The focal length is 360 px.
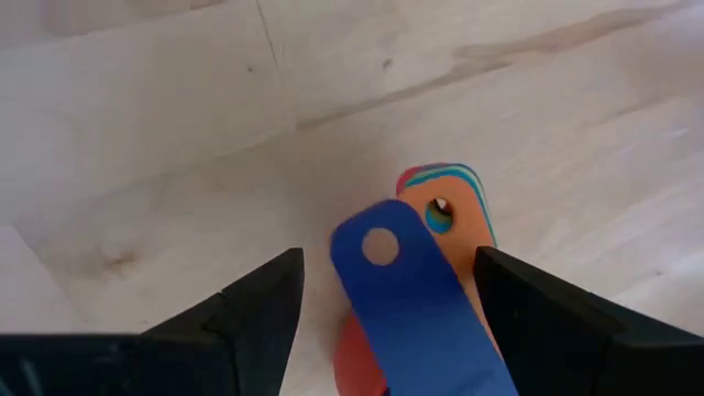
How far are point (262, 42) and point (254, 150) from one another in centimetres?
3.9

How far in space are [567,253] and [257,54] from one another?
21.2cm

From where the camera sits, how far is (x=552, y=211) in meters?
0.205

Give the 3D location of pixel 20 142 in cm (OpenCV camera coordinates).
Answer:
(-10.4, -1.8, 11.0)

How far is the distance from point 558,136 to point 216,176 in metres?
0.171

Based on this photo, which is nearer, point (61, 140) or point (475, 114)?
point (61, 140)

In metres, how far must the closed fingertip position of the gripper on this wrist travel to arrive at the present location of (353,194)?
0.053

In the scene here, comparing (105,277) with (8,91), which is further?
(105,277)

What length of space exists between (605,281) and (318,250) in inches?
8.45

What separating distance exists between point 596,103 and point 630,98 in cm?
2.6

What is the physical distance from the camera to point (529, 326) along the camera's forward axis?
3.05 inches

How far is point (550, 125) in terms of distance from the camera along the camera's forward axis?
0.603 ft

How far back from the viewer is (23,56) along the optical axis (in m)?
0.104

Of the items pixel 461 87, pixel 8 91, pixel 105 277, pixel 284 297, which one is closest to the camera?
pixel 284 297

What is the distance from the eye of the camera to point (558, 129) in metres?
0.186

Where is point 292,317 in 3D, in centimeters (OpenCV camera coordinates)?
(-1.6, 3.0, 9.2)

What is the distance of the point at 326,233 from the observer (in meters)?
0.158

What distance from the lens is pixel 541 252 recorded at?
0.213 meters

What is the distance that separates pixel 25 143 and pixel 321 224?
104 mm

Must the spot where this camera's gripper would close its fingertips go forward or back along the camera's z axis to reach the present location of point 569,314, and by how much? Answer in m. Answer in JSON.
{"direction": "back", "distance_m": 0.044}

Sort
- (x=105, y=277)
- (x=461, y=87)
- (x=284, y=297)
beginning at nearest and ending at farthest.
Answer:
(x=284, y=297)
(x=105, y=277)
(x=461, y=87)

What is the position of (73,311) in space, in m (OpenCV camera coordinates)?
(-0.105, 0.042, 0.131)

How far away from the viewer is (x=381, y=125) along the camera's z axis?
0.494 ft

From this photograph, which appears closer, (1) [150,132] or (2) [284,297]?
(2) [284,297]

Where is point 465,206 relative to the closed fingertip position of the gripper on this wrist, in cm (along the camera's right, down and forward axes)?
(2.4, -1.7, -0.1)

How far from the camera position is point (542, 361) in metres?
0.073

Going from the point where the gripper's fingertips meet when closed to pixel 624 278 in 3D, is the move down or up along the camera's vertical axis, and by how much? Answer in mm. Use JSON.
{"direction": "down", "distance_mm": 39}
